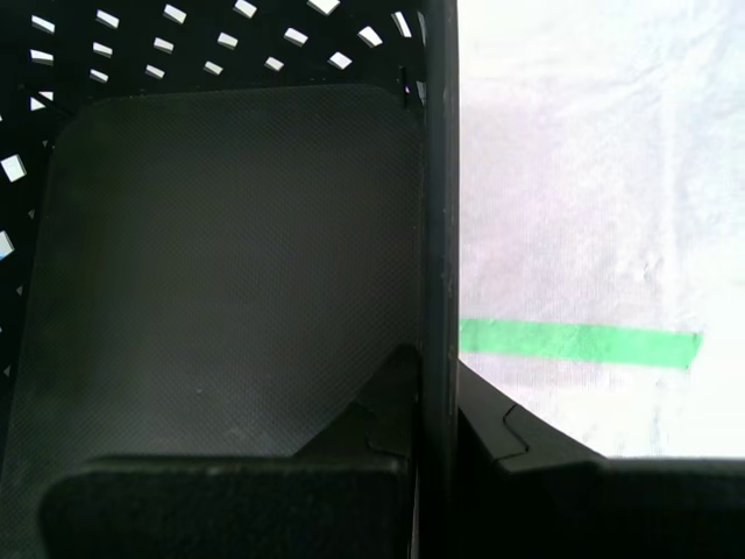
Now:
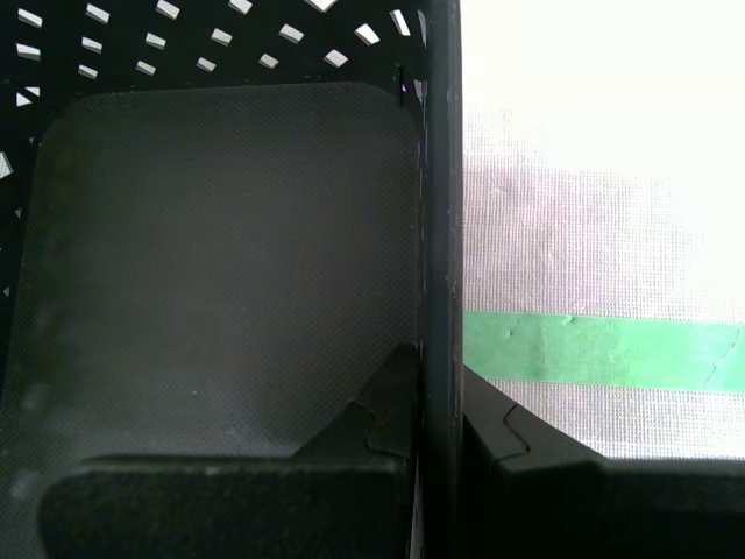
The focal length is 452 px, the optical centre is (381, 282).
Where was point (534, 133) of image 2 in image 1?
[476, 225]
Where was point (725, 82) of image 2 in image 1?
[575, 198]
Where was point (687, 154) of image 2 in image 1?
[554, 236]
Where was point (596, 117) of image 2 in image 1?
[509, 216]
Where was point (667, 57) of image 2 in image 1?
[547, 184]
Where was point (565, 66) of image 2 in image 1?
[493, 189]
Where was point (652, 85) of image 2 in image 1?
[538, 199]
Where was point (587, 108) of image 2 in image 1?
[504, 212]
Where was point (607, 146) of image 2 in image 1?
[513, 232]
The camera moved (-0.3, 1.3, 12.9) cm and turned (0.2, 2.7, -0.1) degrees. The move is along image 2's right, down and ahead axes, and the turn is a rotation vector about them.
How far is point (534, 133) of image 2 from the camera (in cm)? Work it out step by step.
Same point in image 1: (476, 225)
Lens distortion: small
Corrected for the turn = (476, 225) rotated by (-0.2, -2.7, 0.1) degrees = (454, 227)
Parallax in y = 227 - 133 = 94 px
Pixels from centre = 227 - 282 = -55 px
Depth = (focal length * move down - pixels from centre * move ahead) / parallax = (452 * 1.3 - (-55) * 12.9) / 94 = (587.6 - (-709.5)) / 94 = 1297.1 / 94 = 13.8 cm
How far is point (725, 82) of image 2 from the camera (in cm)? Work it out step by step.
Same point in image 1: (575, 198)
Lens distortion: small
Corrected for the turn = (575, 198) rotated by (-0.2, -2.7, 0.1) degrees = (550, 202)
Parallax in x = 550 - 725 = -175 px
Pixels from centre = 550 - 381 = 169 px
Depth = (focal length * move right - pixels from centre * move ahead) / parallax = (452 * (-0.3) - 169 * 12.9) / (-175) = (-135.6 - 2180.1) / (-175) = -2315.7 / (-175) = 13.2 cm
